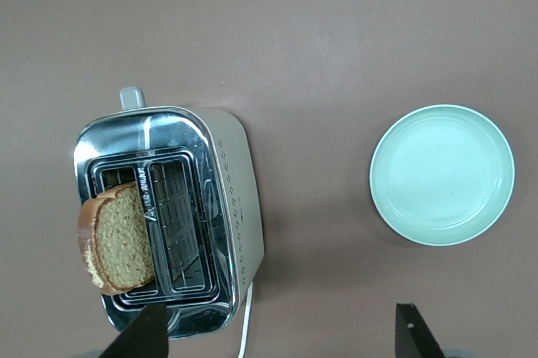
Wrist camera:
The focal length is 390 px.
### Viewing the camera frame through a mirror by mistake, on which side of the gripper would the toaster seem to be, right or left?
Right

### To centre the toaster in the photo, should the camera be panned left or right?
Left

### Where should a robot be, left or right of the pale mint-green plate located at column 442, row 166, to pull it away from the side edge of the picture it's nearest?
Left

